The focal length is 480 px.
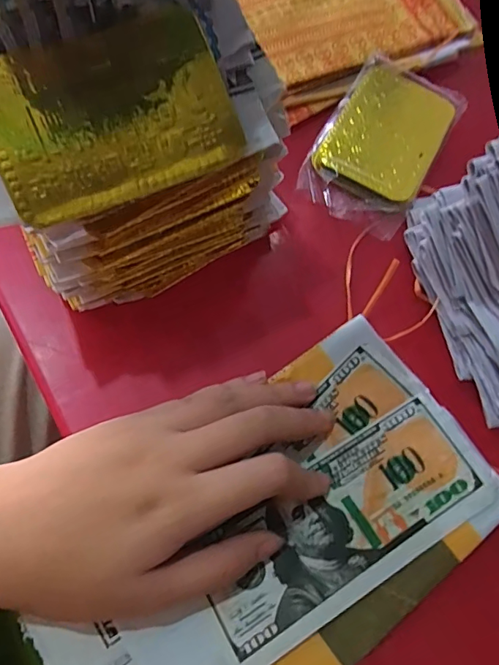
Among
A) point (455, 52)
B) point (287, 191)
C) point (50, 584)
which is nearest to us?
point (50, 584)

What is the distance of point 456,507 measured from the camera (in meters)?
0.233

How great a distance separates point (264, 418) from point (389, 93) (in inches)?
9.96

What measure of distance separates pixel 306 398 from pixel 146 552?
107 millimetres

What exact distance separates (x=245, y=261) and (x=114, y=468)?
0.144 metres

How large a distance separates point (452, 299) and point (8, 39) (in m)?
0.243

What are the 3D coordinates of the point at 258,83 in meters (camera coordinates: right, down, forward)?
(0.004, -0.105, 0.201)

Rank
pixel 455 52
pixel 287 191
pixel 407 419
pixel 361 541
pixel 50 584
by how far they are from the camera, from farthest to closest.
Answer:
1. pixel 455 52
2. pixel 287 191
3. pixel 407 419
4. pixel 361 541
5. pixel 50 584

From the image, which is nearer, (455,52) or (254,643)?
(254,643)

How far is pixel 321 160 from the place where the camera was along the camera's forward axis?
30.1 centimetres

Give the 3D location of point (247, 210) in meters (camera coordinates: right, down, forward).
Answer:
(-0.001, -0.065, 0.251)

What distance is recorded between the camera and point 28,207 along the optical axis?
7.00 inches

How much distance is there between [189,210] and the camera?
0.227 metres

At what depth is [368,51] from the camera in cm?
33.7

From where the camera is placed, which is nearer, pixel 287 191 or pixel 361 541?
pixel 361 541

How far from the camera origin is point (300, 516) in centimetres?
23.2

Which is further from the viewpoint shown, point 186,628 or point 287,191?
point 287,191

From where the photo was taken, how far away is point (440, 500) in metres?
0.235

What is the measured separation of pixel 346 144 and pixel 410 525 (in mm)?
232

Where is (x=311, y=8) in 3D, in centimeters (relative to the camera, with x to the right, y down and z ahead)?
(4.5, -23.4, 34.3)

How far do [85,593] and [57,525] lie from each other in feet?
0.091

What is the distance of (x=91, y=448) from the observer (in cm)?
20.8

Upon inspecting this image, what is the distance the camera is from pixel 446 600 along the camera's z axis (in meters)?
0.228
